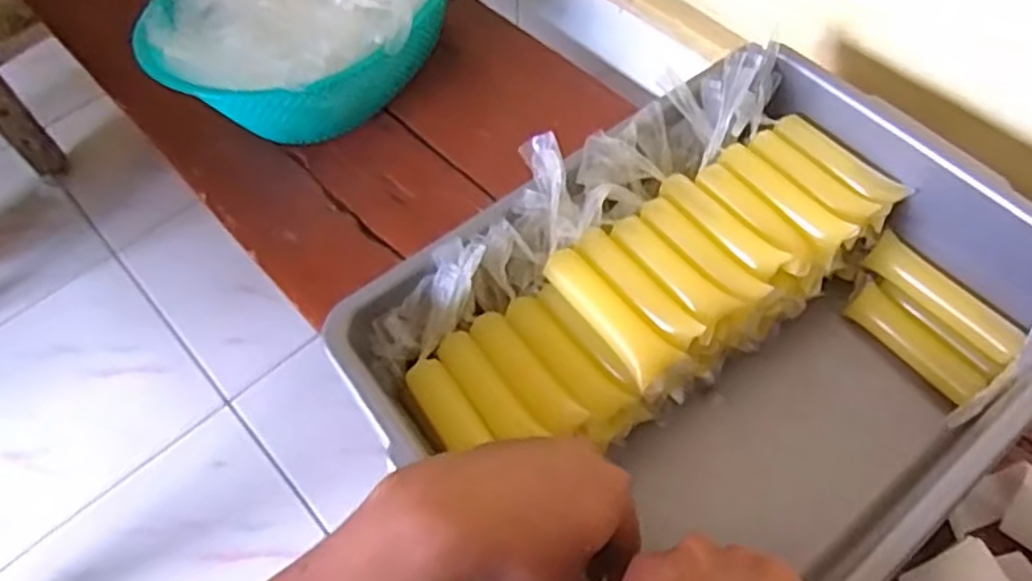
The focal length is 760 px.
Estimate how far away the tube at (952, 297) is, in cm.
52.6
